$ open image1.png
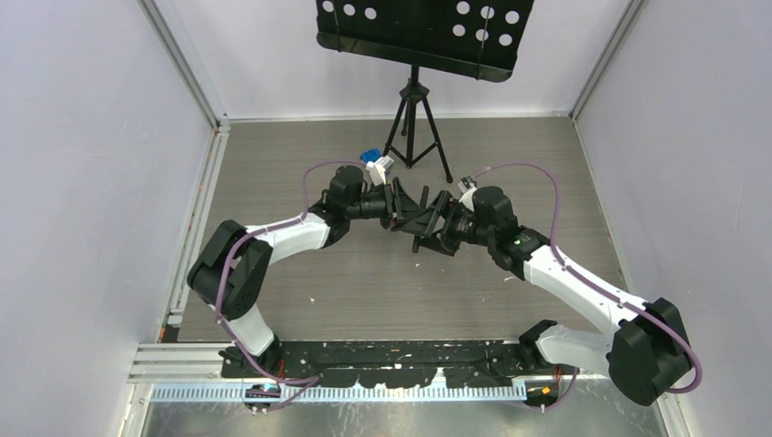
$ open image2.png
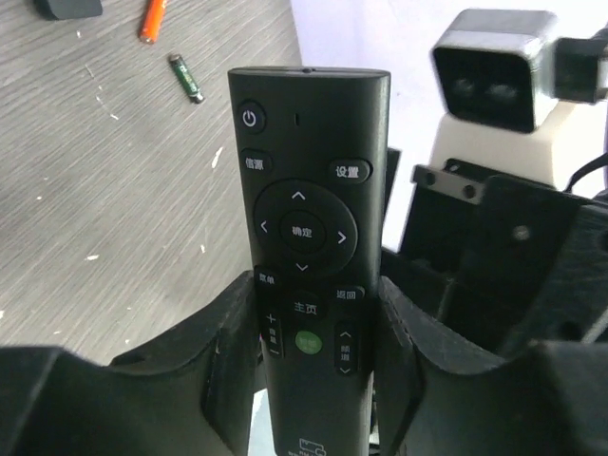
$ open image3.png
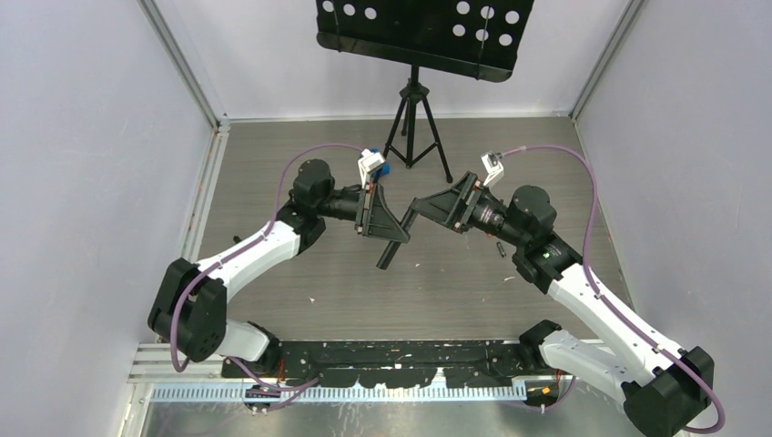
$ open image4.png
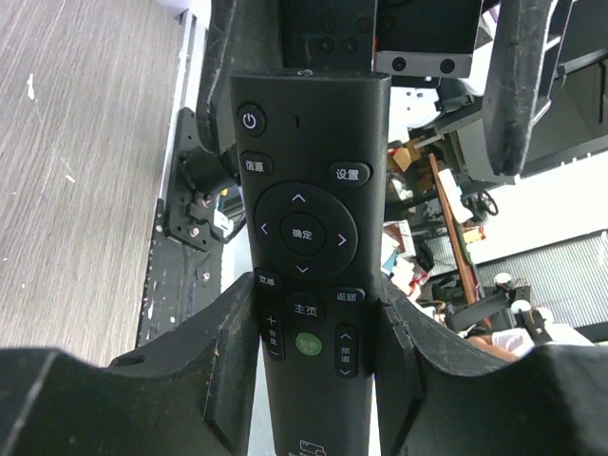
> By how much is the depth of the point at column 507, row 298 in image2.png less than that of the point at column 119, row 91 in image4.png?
0.329 metres
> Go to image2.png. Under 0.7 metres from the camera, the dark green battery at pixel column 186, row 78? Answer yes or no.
yes
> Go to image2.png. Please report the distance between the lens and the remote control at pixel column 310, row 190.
approx. 0.101 metres
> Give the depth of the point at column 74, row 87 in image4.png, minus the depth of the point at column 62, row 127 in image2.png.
0.180 metres
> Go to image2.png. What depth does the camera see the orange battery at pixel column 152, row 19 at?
approx. 0.302 metres
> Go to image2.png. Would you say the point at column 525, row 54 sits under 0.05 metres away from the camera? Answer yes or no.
no
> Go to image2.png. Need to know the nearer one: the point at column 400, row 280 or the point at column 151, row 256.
the point at column 400, row 280
